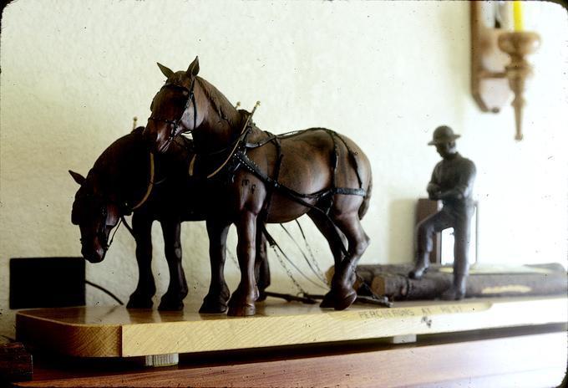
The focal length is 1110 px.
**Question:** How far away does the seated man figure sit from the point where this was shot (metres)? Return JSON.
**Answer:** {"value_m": 1.56}

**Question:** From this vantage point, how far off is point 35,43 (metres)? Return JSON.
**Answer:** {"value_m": 1.43}

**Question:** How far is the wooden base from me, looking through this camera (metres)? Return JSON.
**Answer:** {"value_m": 1.26}

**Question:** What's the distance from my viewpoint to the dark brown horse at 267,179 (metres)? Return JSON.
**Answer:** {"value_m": 1.31}

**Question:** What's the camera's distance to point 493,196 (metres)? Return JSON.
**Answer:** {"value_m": 1.89}

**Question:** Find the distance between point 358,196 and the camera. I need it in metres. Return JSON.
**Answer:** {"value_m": 1.40}

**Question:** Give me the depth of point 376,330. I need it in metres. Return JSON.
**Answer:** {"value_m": 1.35}

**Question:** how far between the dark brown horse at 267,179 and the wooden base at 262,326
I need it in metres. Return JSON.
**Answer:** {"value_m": 0.18}

